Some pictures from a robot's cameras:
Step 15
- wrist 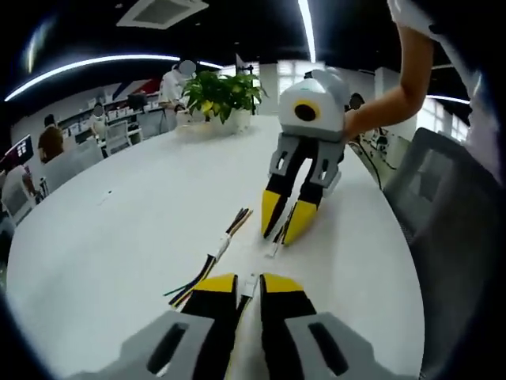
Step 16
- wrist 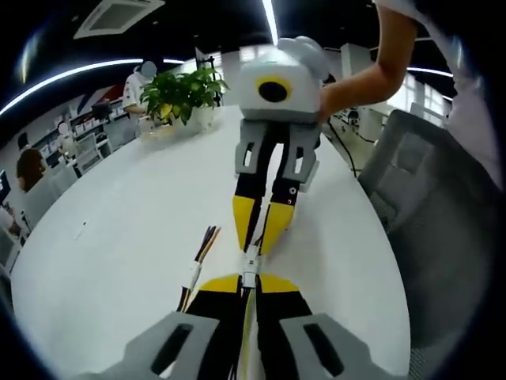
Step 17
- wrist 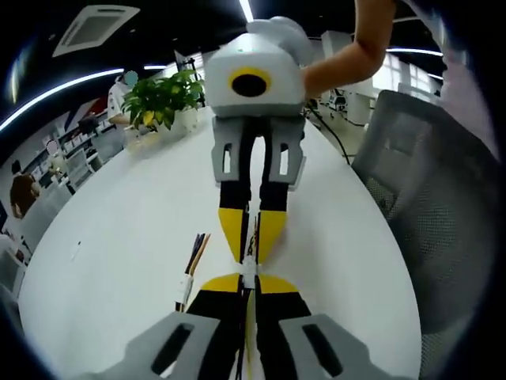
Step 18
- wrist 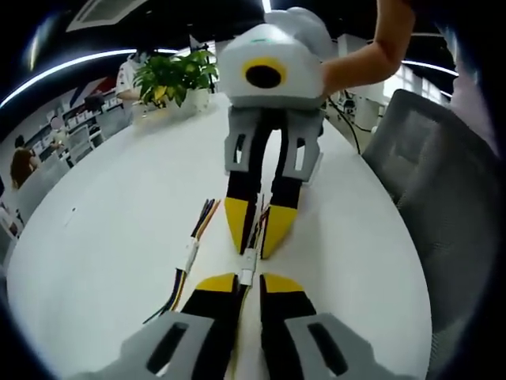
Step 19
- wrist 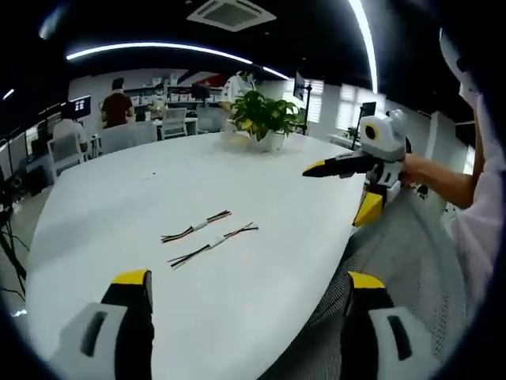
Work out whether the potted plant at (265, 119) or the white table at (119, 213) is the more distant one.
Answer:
the potted plant
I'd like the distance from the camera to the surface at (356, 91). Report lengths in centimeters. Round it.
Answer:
337 centimetres
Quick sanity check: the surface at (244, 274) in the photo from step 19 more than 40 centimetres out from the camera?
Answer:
no
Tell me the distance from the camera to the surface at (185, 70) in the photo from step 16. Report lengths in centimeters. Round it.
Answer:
337 centimetres
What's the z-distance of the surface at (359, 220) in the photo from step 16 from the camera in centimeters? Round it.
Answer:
21 centimetres
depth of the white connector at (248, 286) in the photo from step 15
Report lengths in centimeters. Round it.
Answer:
14 centimetres
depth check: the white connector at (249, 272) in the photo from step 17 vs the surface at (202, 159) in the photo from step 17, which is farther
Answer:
the surface at (202, 159) in the photo from step 17
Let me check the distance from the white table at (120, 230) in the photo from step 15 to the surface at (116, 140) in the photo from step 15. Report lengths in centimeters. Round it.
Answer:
307 centimetres
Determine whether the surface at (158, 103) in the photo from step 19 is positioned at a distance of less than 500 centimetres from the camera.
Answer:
yes
